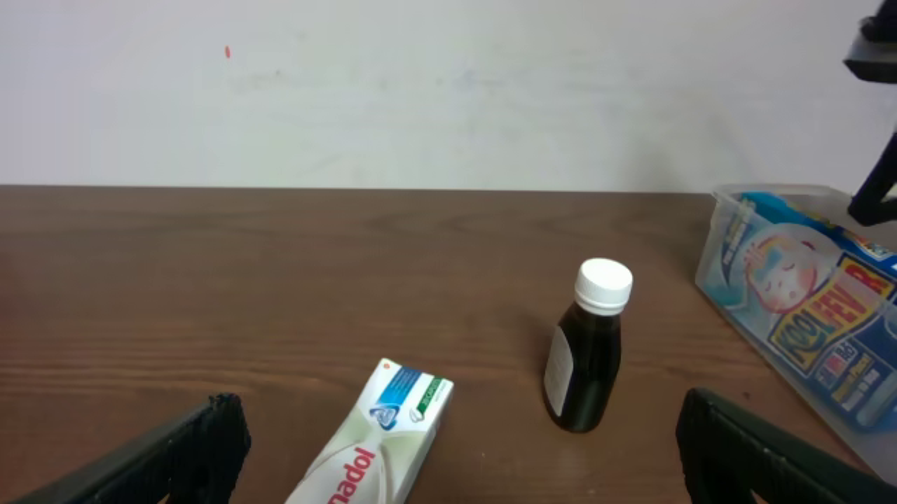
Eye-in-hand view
Prompt: To move the toothpaste box near [374, 448] onto the spot where the dark bottle near [586, 349] is, which way and how far in camera left/right, up/down and forward/back? In cm, please.
Response: 12.0 centimeters right / 4.9 centimeters up / 2.2 centimeters forward.

Prompt: Does the container near [785, 280] lie to the left of the claw here? (Y/N)
Response: N.

Prompt: Moving the container near [785, 280] toward the toothpaste box near [374, 448]: up or down, as seen in the picture?
Response: Down.

Prompt: Would a 10 centimeters advance of the gripper leave its fingertips short of the spot where they're even with the container near [785, 280]? (Y/N)
Response: Y.

